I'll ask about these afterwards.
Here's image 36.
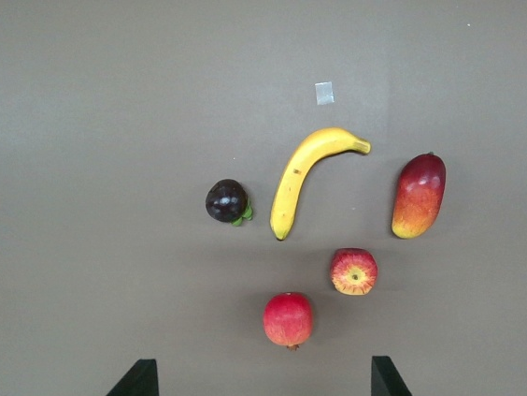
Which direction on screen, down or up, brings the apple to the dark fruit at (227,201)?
up
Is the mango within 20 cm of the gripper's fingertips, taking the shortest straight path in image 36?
no
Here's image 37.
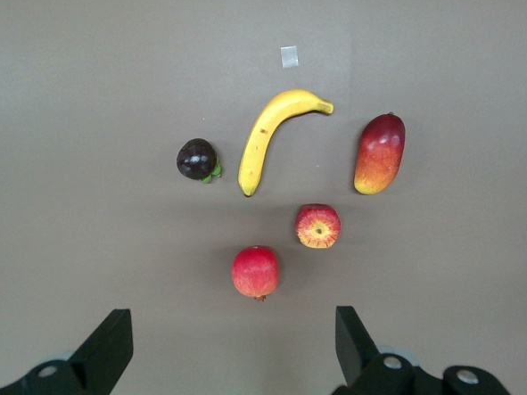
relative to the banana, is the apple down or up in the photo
down
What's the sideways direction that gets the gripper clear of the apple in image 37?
left
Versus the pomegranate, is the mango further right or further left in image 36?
right
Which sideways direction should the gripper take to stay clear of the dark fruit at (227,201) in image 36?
right
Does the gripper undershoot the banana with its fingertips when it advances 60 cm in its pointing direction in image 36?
no
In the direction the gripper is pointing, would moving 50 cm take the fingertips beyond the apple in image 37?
yes
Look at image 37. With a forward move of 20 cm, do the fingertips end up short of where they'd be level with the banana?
yes
